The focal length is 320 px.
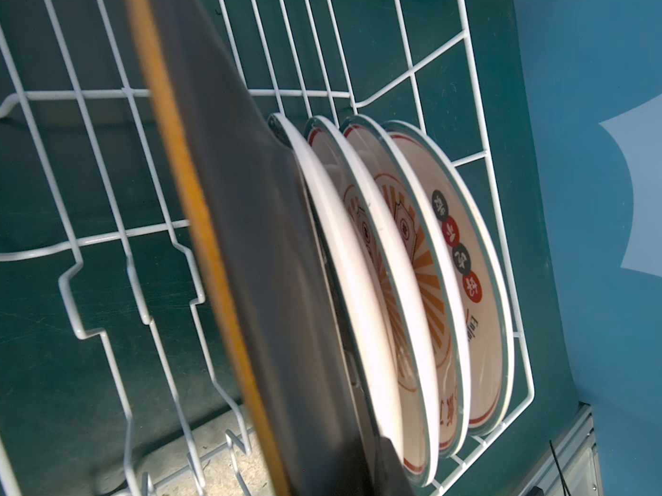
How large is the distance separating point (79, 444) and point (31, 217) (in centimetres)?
13.1

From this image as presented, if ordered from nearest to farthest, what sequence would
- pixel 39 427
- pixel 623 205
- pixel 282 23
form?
pixel 39 427
pixel 282 23
pixel 623 205

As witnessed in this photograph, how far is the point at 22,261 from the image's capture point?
0.193 m

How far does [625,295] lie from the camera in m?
0.491

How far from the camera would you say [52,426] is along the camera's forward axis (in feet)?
0.629

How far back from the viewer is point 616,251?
49.2 centimetres

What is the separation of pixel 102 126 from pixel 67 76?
0.031m

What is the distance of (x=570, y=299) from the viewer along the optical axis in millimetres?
555

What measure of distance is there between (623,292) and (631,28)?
35.9 centimetres

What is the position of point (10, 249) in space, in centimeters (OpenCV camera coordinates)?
(-18.4, 0.1, 19.2)

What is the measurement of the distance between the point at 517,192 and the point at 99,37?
51.0 centimetres

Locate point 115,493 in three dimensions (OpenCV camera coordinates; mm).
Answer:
(-140, 149, 202)

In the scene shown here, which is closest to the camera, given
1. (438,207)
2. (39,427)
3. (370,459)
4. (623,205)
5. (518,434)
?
(370,459)

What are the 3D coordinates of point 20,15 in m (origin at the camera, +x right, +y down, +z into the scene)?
(-0.179, -0.126, 0.204)

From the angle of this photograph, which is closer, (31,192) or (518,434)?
(31,192)

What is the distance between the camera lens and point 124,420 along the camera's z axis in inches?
8.22

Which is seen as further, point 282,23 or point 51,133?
point 282,23

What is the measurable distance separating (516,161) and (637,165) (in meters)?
0.167

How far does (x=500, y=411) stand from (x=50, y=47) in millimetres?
313

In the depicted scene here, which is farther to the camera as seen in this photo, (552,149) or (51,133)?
(552,149)

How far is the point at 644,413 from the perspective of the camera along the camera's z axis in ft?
1.625

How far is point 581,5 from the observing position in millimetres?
482

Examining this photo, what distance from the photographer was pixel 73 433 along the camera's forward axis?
0.196m
